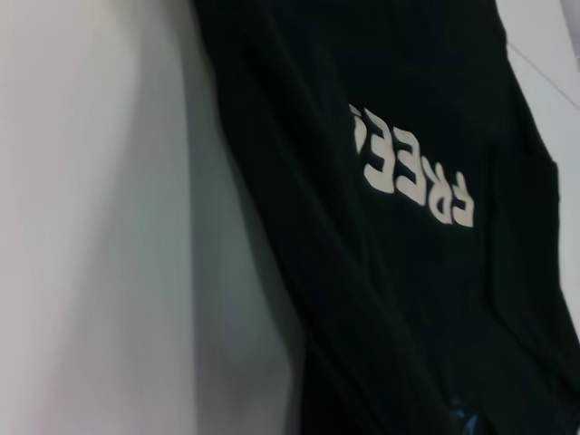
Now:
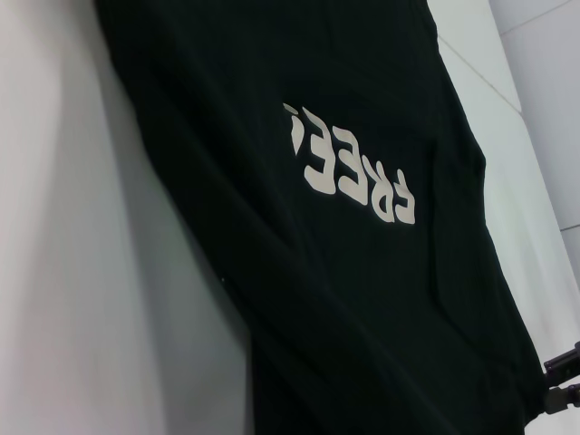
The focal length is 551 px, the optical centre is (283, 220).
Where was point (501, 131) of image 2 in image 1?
[570, 138]
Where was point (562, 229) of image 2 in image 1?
out of view
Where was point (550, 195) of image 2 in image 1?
out of view
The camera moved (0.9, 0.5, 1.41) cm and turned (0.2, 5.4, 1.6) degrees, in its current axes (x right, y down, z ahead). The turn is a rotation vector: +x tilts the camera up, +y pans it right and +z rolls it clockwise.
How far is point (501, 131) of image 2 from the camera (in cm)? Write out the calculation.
Same point in image 1: (570, 138)
Lens distortion: small
Without the rotation = (570, 138) rotated by (-0.2, -5.4, -1.6) degrees = (505, 136)
Parallax in y = 136 - 131 = 5 px, too small to triangulate
Depth ≈ 76.2 cm
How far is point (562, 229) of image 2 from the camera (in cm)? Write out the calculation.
Same point in image 1: out of view, so can't triangulate
Depth ≈ 89.4 cm
